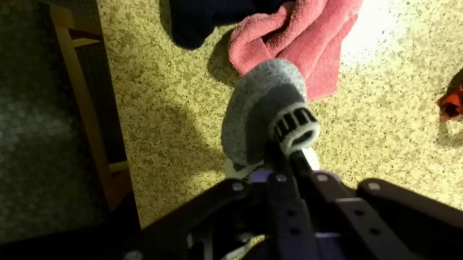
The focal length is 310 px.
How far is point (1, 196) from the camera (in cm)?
62.0
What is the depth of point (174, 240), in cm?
9.1
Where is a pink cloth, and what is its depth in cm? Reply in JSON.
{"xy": [297, 35], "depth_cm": 31.4}
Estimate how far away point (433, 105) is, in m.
0.392
